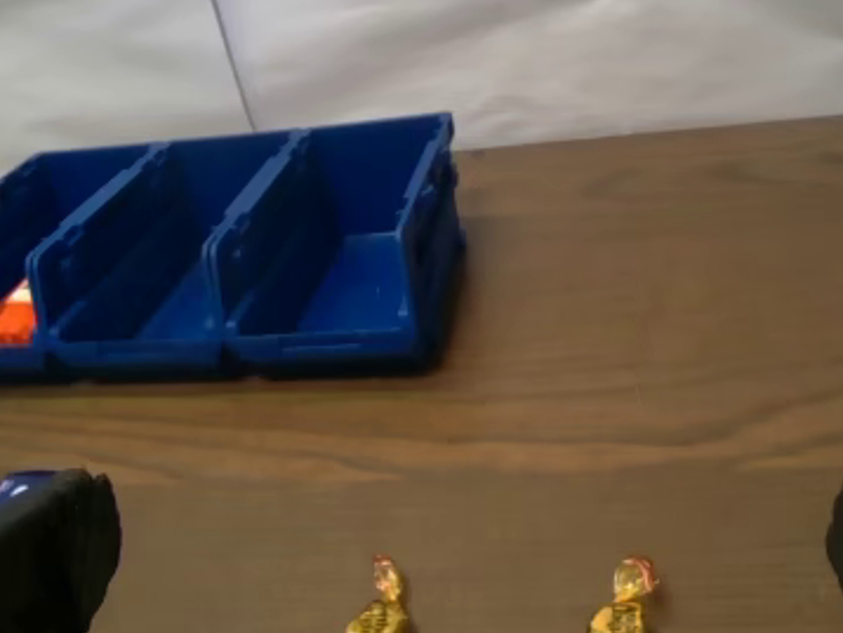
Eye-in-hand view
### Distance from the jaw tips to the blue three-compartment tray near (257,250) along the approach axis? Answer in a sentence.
The approach depth from the fingertips to the blue three-compartment tray near (257,250) is about 27.7 cm.

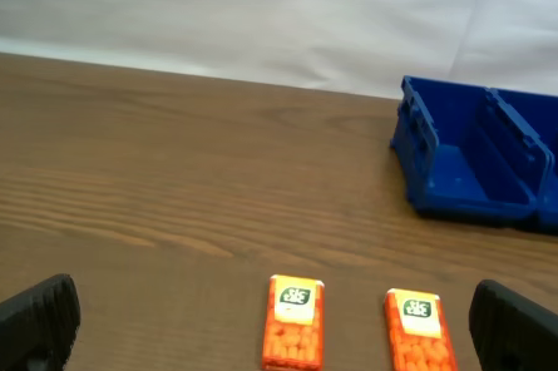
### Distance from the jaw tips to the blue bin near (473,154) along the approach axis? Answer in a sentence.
The approach depth from the fingertips to the blue bin near (473,154) is about 35.0 cm.

